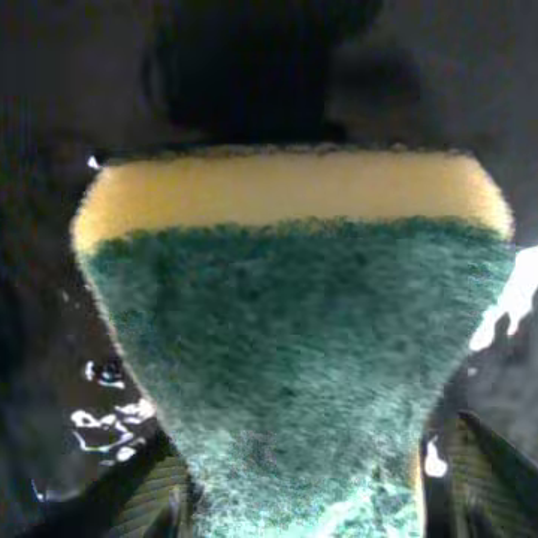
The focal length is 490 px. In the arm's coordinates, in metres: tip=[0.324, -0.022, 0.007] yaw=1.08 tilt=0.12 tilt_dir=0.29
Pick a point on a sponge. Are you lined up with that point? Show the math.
Sponge: pixel (296, 268)
Going straight down, the gripper lands at: (320, 441)
Offset right in the picture ≈ -0.005 m
Offset up in the picture ≈ 0.051 m
Picture right, in the arm's axes = (cos(yaw), sin(yaw)) = (cos(1.08), sin(1.08)) = (0.471, 0.882)
Picture up, in the arm's axes = (-sin(yaw), cos(yaw)) = (-0.882, 0.471)
Move = offset right * picture right + offset up * picture up = -0.005 * (0.471, 0.882) + 0.051 * (-0.882, 0.471) = (-0.047, 0.020) m
New position = tip + move = (0.324, -0.022) + (-0.047, 0.020) = (0.277, -0.002) m
Length of the move = sqrt((-0.047)^2 + 0.020^2) = 0.051 m
Lined up (within 0.02 m)? 0.051 >= 0.02, so no
